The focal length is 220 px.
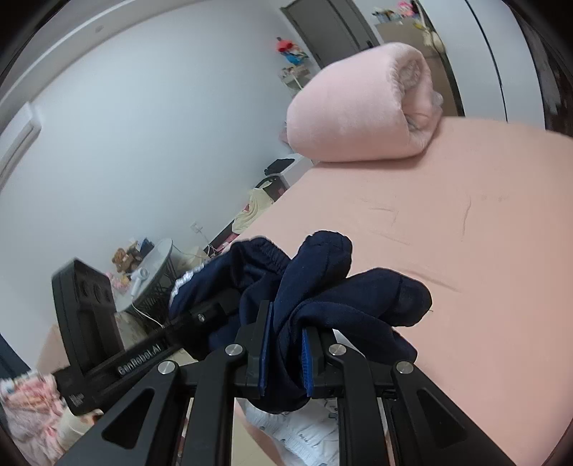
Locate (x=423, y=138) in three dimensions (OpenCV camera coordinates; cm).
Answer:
(50.8, -41.7, 64.4)

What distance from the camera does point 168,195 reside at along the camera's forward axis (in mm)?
1744

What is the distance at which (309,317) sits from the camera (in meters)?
0.099

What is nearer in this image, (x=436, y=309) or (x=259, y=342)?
(x=259, y=342)

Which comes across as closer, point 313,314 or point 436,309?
point 313,314

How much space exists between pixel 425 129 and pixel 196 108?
6.124ft

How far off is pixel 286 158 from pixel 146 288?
5.924 ft

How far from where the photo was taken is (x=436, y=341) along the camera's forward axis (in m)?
0.323

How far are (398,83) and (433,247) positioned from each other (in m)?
0.503

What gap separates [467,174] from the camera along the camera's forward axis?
1.748ft

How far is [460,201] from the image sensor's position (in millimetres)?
488

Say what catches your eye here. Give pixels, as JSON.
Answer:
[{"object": "white printed garment", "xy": [304, 437]}]

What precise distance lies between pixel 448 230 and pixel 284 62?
2544 mm

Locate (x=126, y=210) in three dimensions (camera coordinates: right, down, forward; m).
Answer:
(-1.393, -0.348, 1.544)

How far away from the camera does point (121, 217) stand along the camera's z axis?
5.020 feet

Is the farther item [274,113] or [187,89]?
[274,113]

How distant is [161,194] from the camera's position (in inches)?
66.98

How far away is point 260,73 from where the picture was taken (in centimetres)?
178.9
